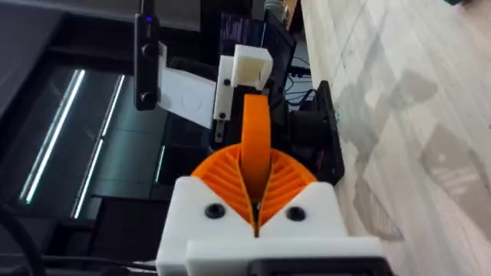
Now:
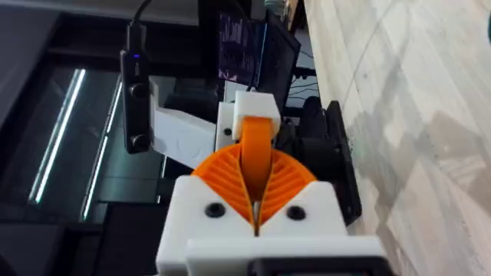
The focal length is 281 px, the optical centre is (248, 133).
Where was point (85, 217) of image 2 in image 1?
[77, 216]
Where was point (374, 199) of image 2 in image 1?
[354, 159]
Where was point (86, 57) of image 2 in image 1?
[87, 57]
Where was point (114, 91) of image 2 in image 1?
[112, 94]
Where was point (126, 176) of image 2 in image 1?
[121, 177]
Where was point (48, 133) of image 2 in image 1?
[43, 133]
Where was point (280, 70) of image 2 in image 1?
[277, 67]
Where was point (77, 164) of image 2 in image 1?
[72, 163]
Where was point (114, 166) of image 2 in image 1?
[109, 167]
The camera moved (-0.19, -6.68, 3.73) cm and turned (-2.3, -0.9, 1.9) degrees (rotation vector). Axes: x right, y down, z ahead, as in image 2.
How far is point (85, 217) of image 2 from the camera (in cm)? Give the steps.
Match in image 1: (77, 216)
Lens distortion: small
With the camera's turn undone = (77, 216) rotated by (2.3, 0.9, -1.9) degrees = (87, 209)
Parallax in y = 209 - 217 = -8 px, too small to triangulate
Estimated depth: about 269.3 cm
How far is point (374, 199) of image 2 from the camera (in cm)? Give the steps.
Match in image 1: (354, 159)
Lens distortion: small
With the camera's turn undone = (354, 159) rotated by (2.3, 0.9, -1.9) degrees = (359, 144)
Parallax in y = 144 - 199 = -55 px
Pixels from centre = 144 - 133 = 11 px
Depth = (focal length * move down - pixels from centre * move ahead) / parallax = (281 * (-6.68) - 11 * 3.73) / (-55) = (-1877.08 - 41.03) / (-55) = -1918.11 / (-55) = 34.9 cm
